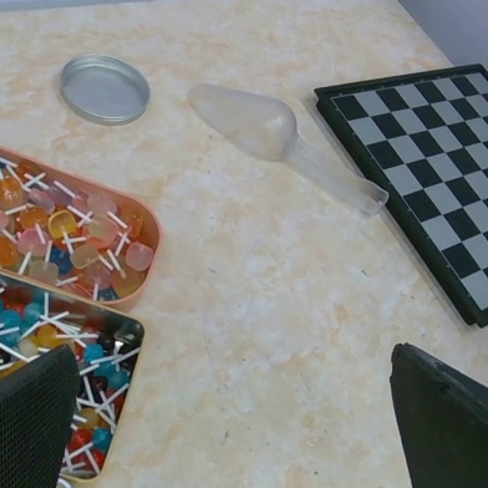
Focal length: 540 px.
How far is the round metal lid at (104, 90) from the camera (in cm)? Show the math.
Actual size ≈ 8.6 cm
Endpoints: (61, 90), (150, 90)
Size in pixels = 150 - 61 = 89 px
Distance = focal length × actual size / size in pixels = 540 × 8.6 / 89 = 52.2 cm
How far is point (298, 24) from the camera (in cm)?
70.1
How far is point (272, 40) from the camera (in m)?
0.664
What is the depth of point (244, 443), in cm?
41.1
